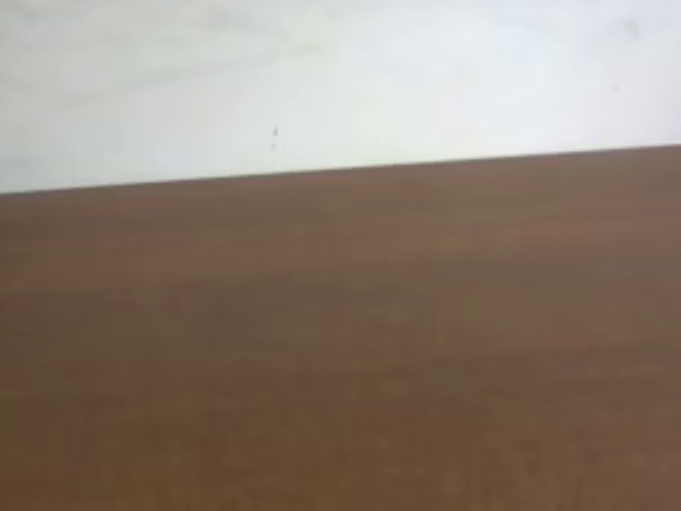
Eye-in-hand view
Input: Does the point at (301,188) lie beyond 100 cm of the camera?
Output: no
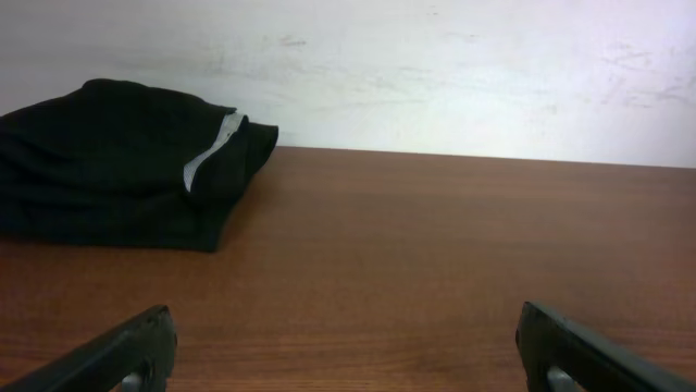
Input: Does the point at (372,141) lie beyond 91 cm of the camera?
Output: no
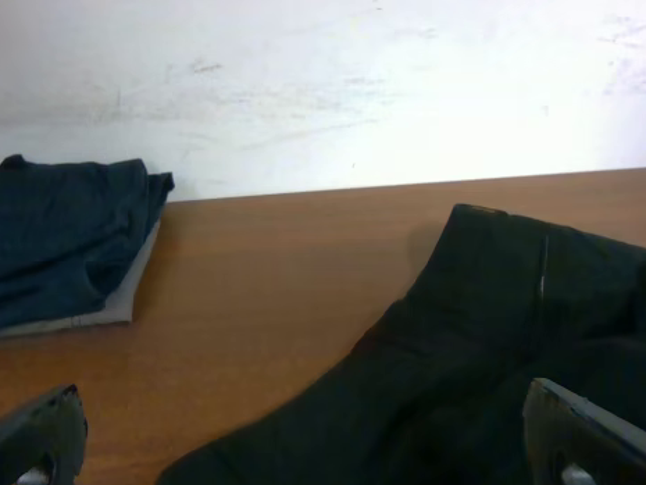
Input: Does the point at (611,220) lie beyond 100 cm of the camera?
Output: no
